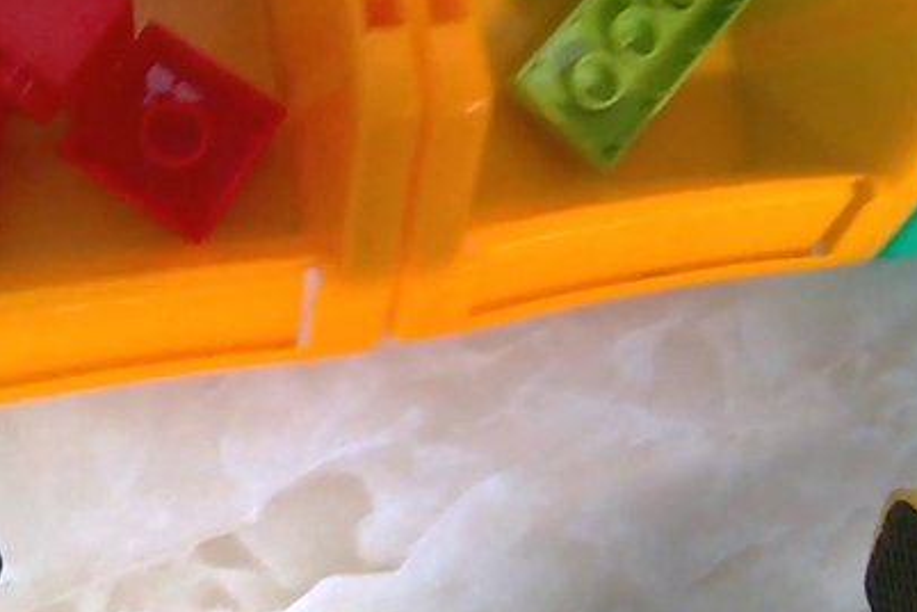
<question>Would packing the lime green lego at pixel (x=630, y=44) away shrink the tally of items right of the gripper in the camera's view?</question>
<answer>yes</answer>
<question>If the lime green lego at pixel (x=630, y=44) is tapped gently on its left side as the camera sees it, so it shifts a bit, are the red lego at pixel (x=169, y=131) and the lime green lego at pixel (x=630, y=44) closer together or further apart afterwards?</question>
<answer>further apart</answer>
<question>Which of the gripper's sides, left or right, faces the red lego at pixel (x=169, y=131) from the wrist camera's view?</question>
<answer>left</answer>
